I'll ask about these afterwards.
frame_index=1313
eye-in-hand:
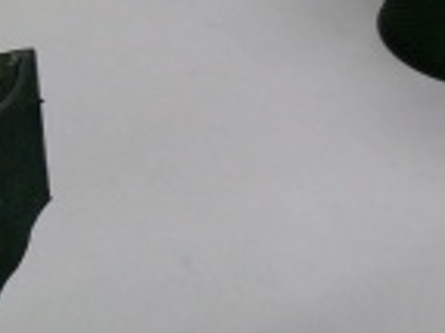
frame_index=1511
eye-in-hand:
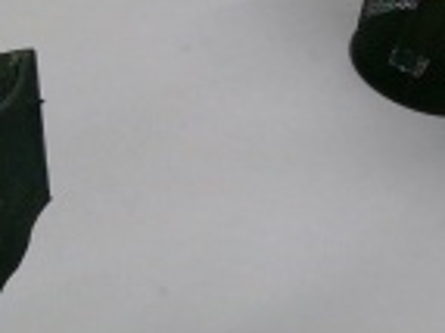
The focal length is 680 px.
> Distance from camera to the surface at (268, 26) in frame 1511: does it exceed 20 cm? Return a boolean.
true
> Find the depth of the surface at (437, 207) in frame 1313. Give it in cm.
approx. 25.6 cm
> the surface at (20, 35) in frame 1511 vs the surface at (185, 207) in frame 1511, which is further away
the surface at (20, 35) in frame 1511
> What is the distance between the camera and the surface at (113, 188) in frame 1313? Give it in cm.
approx. 25.9 cm
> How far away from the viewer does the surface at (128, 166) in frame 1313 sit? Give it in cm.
approx. 26.7 cm
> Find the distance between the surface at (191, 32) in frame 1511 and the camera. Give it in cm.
approx. 34.5 cm
